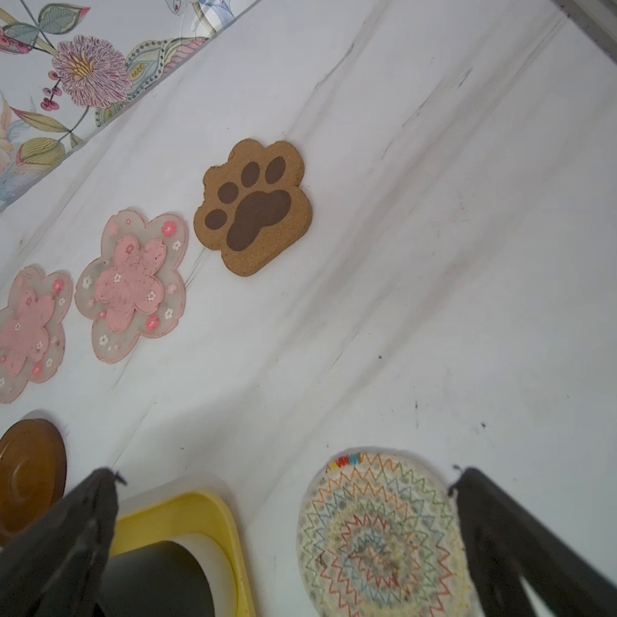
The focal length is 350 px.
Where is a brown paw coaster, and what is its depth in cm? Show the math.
Position in the image: (252, 219)
Edges: (206, 246), (302, 160)
Size in the image = √((302 - 206)² + (246 - 160)²) = 129 px
Physical size ≈ 11.3 cm
Distance = focal length × physical size / size in the image = 350 × 11.3 / 129 = 30.7 cm
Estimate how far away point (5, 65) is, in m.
0.413
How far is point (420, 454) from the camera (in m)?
0.214
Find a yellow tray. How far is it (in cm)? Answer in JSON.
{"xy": [197, 512], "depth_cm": 25.6}
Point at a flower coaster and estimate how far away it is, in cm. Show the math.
Position in the image: (128, 288)
Edges: (126, 354), (134, 211)
Size in the image = √((134 - 126)² + (354 - 211)²) = 143 px
Physical size ≈ 14.6 cm
Distance = focal length × physical size / size in the image = 350 × 14.6 / 143 = 35.7 cm
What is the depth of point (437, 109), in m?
0.265
